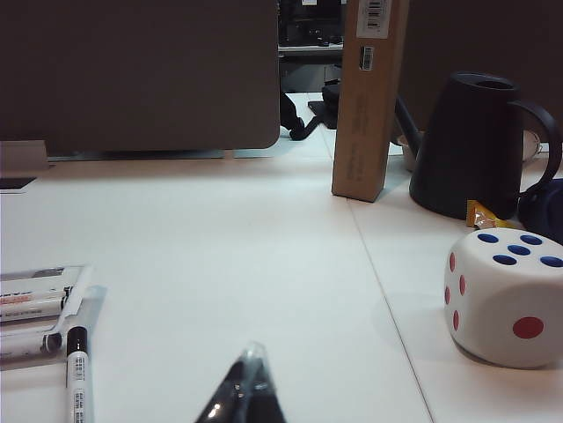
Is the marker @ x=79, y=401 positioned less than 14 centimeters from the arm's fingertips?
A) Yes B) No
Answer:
B
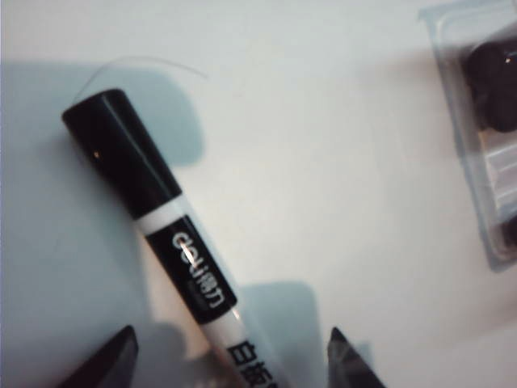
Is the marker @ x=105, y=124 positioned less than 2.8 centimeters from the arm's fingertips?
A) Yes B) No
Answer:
B
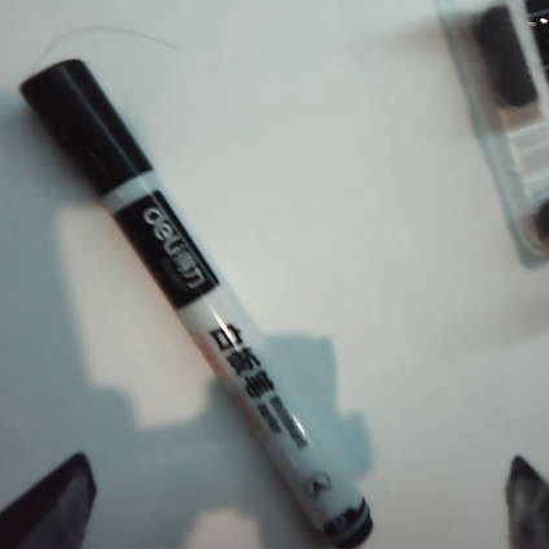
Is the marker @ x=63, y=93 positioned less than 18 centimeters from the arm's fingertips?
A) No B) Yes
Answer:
B
